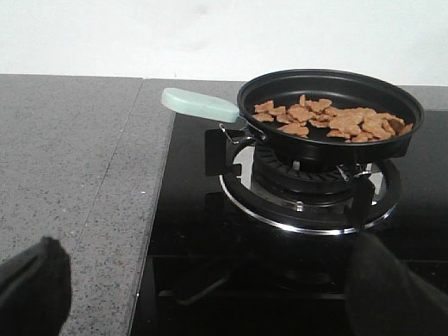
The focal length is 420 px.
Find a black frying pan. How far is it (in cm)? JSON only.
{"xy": [347, 89], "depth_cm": 45.2}
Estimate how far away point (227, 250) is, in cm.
34.9
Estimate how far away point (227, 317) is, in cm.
29.5
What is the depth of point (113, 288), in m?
0.32
